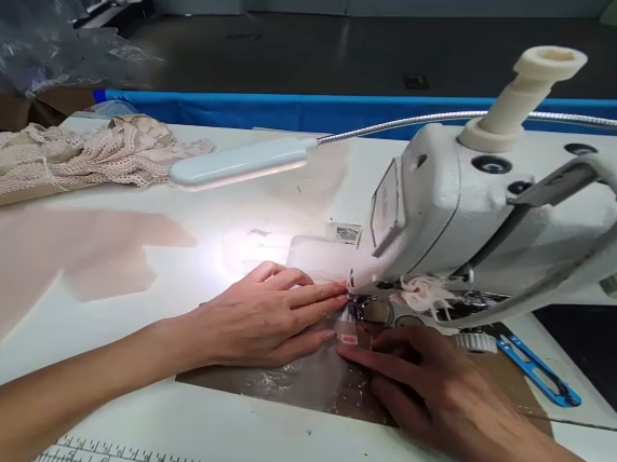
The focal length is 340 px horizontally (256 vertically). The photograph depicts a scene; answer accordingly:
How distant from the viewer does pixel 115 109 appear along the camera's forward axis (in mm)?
554

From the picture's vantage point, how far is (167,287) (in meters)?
0.30

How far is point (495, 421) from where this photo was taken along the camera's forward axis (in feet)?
0.72

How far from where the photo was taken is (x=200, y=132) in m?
0.46

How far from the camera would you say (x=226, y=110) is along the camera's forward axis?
1.930 ft

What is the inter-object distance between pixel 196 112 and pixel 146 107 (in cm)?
8.9

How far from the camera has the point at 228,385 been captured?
0.25 meters

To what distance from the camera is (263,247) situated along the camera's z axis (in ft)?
1.16

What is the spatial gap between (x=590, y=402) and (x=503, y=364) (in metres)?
0.07

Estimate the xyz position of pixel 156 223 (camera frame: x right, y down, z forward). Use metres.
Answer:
(-0.170, -0.011, 0.357)

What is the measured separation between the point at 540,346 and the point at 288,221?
0.876 feet

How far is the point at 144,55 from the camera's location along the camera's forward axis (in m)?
1.87

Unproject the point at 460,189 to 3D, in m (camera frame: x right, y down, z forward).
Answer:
(0.051, -0.018, 0.129)

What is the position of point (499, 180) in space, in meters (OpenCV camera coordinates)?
(0.064, -0.022, 0.131)

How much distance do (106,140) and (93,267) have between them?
0.18 m

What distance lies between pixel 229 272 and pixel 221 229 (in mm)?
70

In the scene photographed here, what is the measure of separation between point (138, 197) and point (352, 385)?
13.35 inches

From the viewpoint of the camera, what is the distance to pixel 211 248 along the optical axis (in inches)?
13.50
